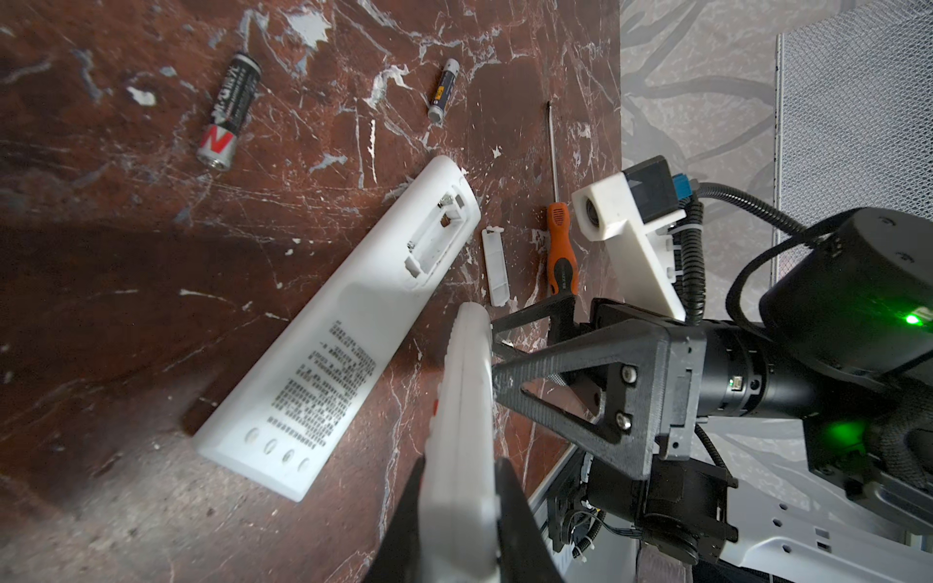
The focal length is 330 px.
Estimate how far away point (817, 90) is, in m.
0.468
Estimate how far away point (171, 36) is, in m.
0.116
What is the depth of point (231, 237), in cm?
13.0
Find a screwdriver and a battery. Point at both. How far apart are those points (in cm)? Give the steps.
Screwdriver: pixel (561, 260), depth ≈ 33.2 cm
Battery: pixel (241, 79), depth ≈ 12.4 cm
Offset across the image ≈ 18.9 cm
Depth offset = 33.2 - 12.4 = 20.8 cm
Straight-line distance = √(offset across the image² + depth offset²) = √(18.9² + 20.8²) = 28.1 cm
